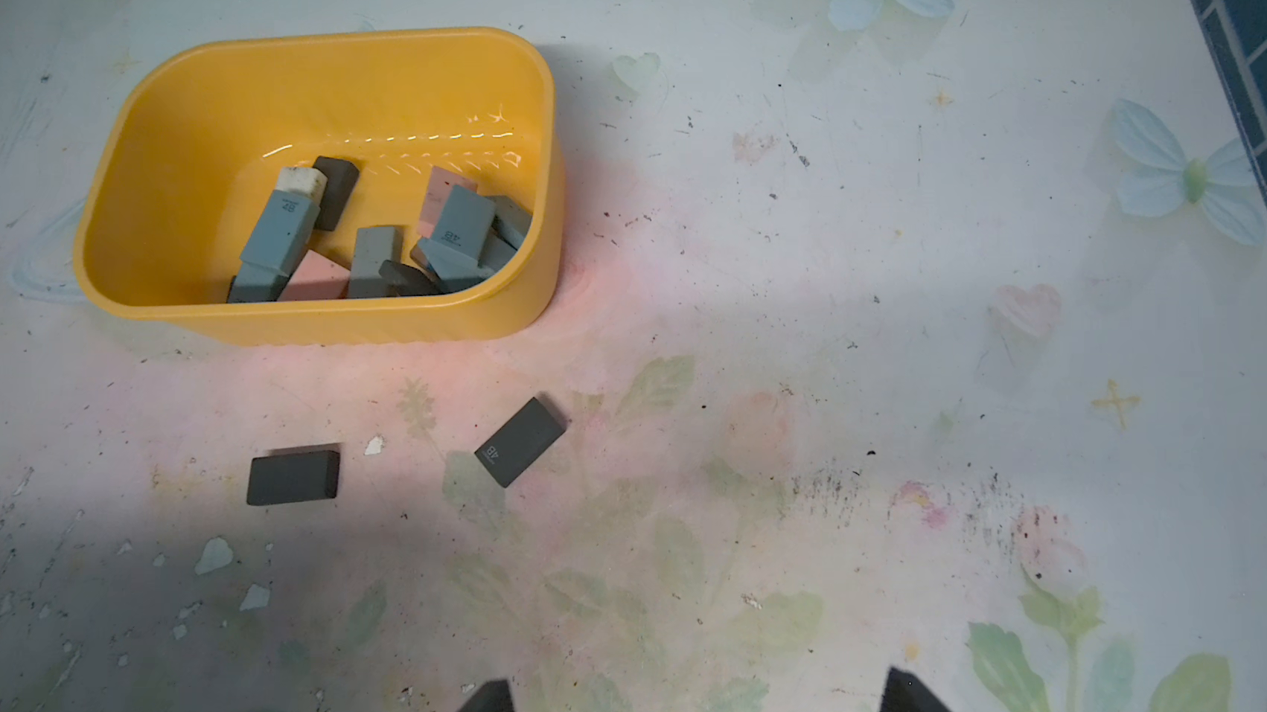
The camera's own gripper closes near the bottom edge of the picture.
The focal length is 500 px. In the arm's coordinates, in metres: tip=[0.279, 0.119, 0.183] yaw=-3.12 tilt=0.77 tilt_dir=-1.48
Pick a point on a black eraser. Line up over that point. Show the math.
Black eraser: at (532, 430)
Going straight down, the gripper lands at: (709, 623)
Error right in the picture ≈ -0.098 m
Error up in the picture ≈ 0.093 m
Picture right, in the arm's axes = (cos(yaw), sin(yaw)) = (cos(-3.12), sin(-3.12)) = (-1.000, -0.022)
Picture up, in the arm's axes = (-sin(yaw), cos(yaw)) = (0.022, -1.000)
Move = error right * picture right + error up * picture up = -0.098 * (-1.000, -0.022) + 0.093 * (0.022, -1.000) = (0.100, -0.091) m
New position = tip + move = (0.279, 0.119) + (0.100, -0.091) = (0.379, 0.028) m
Distance to move = sqrt(0.100^2 + (-0.091)^2) = 0.135 m
Lined up before the move (within 0.02 m)? 0.135 >= 0.02, so no
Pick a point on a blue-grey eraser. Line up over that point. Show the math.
Blue-grey eraser: at (512, 219)
Going straight down, the gripper lands at: (709, 623)
Error right in the picture ≈ -0.116 m
Error up in the picture ≈ 0.211 m
Picture right, in the arm's axes = (cos(yaw), sin(yaw)) = (cos(-3.12), sin(-3.12)) = (-1.000, -0.022)
Picture up, in the arm's axes = (-sin(yaw), cos(yaw)) = (0.022, -1.000)
Move = error right * picture right + error up * picture up = -0.116 * (-1.000, -0.022) + 0.211 * (0.022, -1.000) = (0.121, -0.208) m
New position = tip + move = (0.279, 0.119) + (0.121, -0.208) = (0.400, -0.089) m
Distance to move = sqrt(0.121^2 + (-0.208)^2) = 0.241 m
Lined up before the move (within 0.02 m)? 0.241 >= 0.02, so no
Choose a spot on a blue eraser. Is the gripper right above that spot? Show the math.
Blue eraser: at (274, 248)
Going straight down, the gripper lands at: (709, 623)
Error right in the picture ≈ -0.252 m
Error up in the picture ≈ 0.189 m
Picture right, in the arm's axes = (cos(yaw), sin(yaw)) = (cos(-3.12), sin(-3.12)) = (-1.000, -0.022)
Picture up, in the arm's axes = (-sin(yaw), cos(yaw)) = (0.022, -1.000)
Move = error right * picture right + error up * picture up = -0.252 * (-1.000, -0.022) + 0.189 * (0.022, -1.000) = (0.256, -0.183) m
New position = tip + move = (0.279, 0.119) + (0.256, -0.183) = (0.535, -0.064) m
Distance to move = sqrt(0.256^2 + (-0.183)^2) = 0.315 m
Lined up (within 0.02 m)? 0.315 >= 0.02, so no
